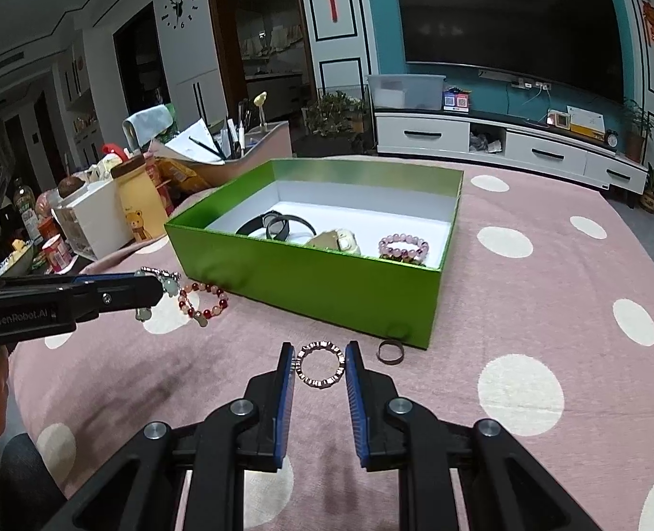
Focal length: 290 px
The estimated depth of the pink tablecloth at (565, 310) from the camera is 20.9cm.
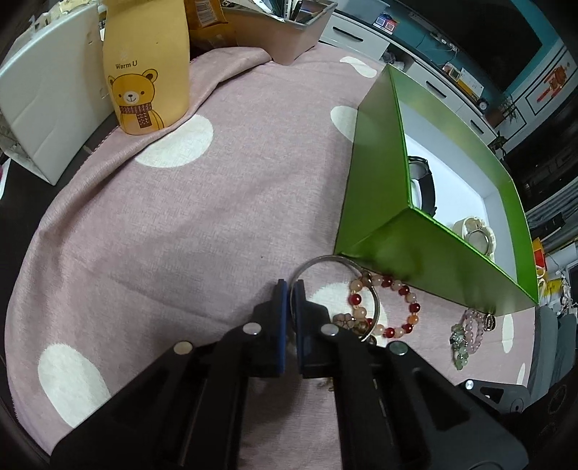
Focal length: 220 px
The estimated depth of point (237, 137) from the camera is 16.4cm.
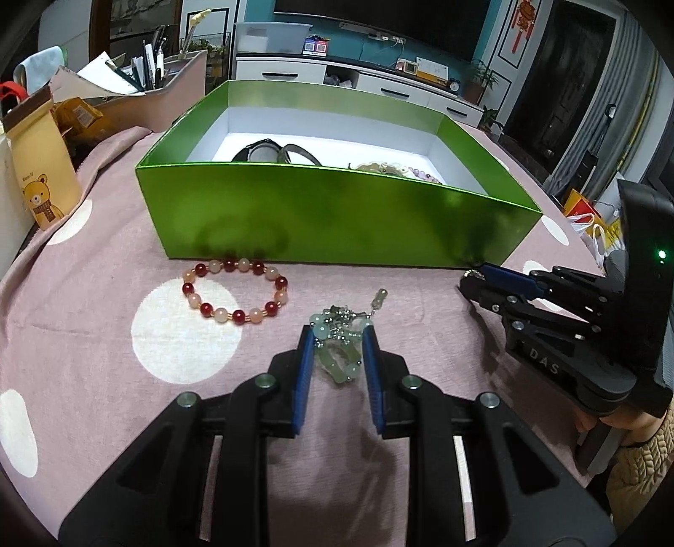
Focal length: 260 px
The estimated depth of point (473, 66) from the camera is 157.7cm.
